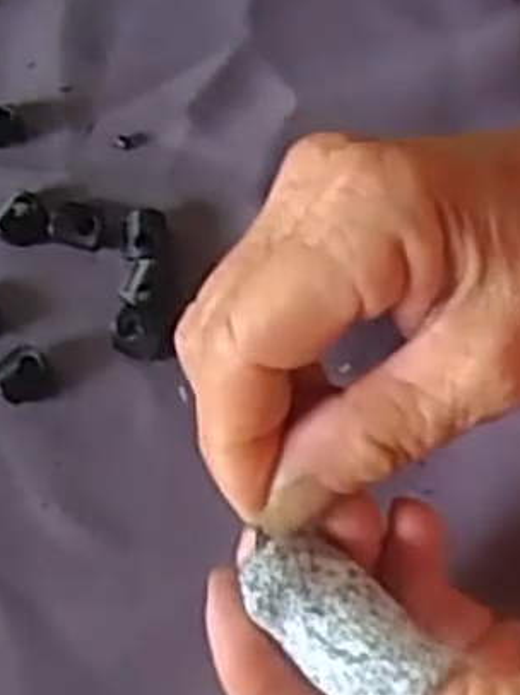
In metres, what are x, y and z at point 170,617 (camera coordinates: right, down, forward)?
(-0.022, 0.065, 0.291)

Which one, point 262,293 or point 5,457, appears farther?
point 5,457

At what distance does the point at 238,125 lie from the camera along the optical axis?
1.093 ft

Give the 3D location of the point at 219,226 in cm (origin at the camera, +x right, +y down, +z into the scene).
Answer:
(-1.1, -3.4, 32.3)

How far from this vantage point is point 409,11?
351 mm

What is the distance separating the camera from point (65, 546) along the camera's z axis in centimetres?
29.7

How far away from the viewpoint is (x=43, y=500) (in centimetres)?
30.0

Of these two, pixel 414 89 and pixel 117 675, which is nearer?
pixel 117 675

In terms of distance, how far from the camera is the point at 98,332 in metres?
0.31

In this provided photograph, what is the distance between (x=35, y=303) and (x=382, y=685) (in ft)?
0.46

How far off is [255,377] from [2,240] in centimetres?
12.1

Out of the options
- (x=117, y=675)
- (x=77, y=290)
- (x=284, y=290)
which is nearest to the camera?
(x=284, y=290)

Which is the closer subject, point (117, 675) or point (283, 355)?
point (283, 355)

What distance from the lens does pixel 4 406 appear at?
1.001 feet

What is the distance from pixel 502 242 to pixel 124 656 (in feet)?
0.45

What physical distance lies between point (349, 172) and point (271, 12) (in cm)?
14.4

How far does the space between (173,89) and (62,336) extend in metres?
0.08

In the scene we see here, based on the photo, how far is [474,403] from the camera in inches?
9.12

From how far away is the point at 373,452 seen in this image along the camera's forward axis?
0.23m

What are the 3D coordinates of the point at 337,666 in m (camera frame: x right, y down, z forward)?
(0.015, 0.063, 0.239)

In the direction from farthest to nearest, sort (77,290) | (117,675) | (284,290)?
(77,290) > (117,675) > (284,290)

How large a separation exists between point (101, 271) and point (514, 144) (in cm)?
12.6

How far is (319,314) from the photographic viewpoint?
225 millimetres
